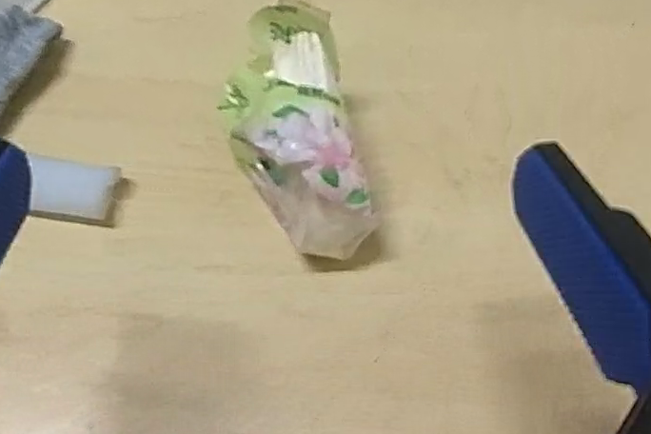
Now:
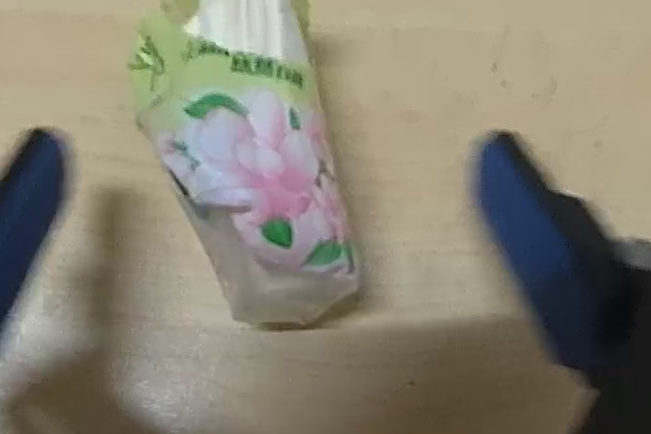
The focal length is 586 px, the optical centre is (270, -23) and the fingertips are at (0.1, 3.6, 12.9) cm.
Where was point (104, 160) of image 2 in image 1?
[200, 170]
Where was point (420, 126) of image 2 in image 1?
[416, 148]
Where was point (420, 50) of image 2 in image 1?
[415, 102]
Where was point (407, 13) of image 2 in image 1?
[406, 79]
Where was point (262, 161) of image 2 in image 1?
[320, 139]
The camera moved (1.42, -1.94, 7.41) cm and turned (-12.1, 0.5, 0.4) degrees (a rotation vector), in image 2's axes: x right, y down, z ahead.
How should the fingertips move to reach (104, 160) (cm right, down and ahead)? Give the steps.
Match in image 1: (200, 170)
Lens distortion: significant, but it mostly cancels in the depth
Corrected for the turn = (200, 170) rotated by (12.1, -0.5, -0.4) degrees = (199, 41)
Parallax in y = 41 - 160 = -119 px
Pixels from centre = 41 - (-23) = 64 px
Depth = (focal length × move down - pixels from centre × move ahead) / parallax = (586 × (-1.94) - 64 × 7.41) / (-119) = (-1136.84 - 474.24) / (-119) = -1611.08 / (-119) = 13.5 cm
Right of the camera ≈ -4.1 cm
Down from the camera ≈ 4.5 cm
From the fingertips = (right, down, depth) - fingertips = (-4.1, 4.5, 13.5) - (0.1, 3.6, 12.9) = (-4.2, 0.9, 0.6) cm
Would the fingertips close on that exact spot? maybe
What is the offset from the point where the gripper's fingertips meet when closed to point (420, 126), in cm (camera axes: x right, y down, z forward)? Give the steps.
Match in image 1: (416, 148)
Lens distortion: small
Corrected for the turn = (416, 148) rotated by (12.1, -0.5, -0.4) degrees = (406, 19)
Parallax in y = 19 - 126 = -107 px
Pixels from centre = 19 - (-23) = 42 px
Depth = (focal length × move down - pixels from centre × move ahead) / parallax = (586 × (-1.94) - 42 × 7.41) / (-107) = (-1136.84 - 311.22) / (-107) = -1448.06 / (-107) = 13.5 cm
Right of the camera ≈ 3.6 cm
Down from the camera ≈ 3.6 cm
From the fingertips = (right, down, depth) - fingertips = (3.6, 3.6, 13.5) - (0.1, 3.6, 12.9) = (3.5, 0.0, 0.6) cm
Would the fingertips close on that exact spot? maybe
